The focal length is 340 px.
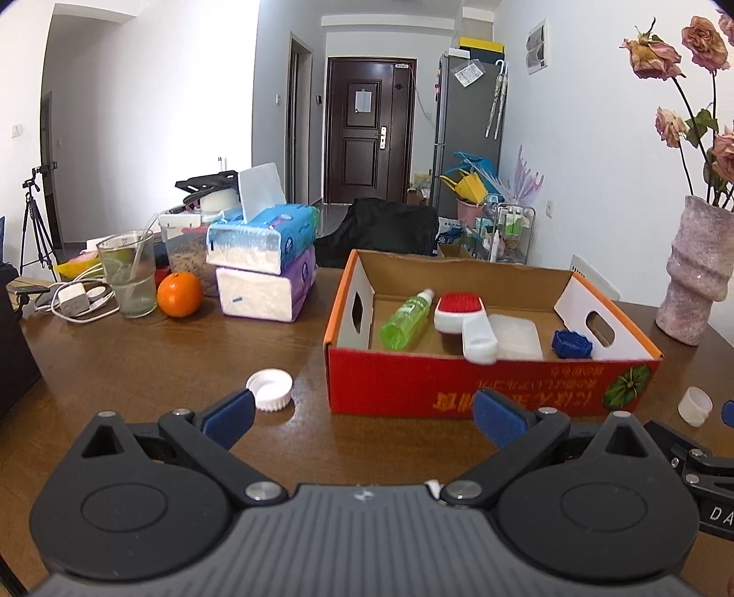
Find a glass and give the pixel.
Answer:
(130, 276)

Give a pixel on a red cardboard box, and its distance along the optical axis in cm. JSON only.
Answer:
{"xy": [459, 381], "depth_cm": 25.6}

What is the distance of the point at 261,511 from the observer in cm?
5.2

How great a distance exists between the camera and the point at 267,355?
355mm

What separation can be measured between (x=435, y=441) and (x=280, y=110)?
10.838ft

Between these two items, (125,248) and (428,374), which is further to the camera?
(125,248)

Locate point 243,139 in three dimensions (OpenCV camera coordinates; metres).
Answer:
(-0.945, -1.295, 2.318)

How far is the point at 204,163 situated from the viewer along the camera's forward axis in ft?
7.951

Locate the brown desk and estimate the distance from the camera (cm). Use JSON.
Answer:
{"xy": [138, 368], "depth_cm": 31.2}

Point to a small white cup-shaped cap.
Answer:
[695,407]

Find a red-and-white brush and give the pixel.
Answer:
[464,322]

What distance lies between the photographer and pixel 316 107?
3.749 m

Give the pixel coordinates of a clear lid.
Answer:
(516, 338)

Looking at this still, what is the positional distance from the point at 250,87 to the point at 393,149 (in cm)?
249.5

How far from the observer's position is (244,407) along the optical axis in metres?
0.120

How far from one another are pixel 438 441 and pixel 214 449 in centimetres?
22.5

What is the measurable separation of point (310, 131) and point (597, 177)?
3421 millimetres

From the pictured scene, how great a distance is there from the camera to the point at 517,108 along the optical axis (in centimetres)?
205.0

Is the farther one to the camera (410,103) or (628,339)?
(410,103)

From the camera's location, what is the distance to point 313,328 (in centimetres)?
41.0

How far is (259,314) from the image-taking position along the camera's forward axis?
413mm

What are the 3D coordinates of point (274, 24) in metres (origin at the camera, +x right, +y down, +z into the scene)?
(-0.787, -2.434, 2.133)

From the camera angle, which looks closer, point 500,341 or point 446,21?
point 500,341
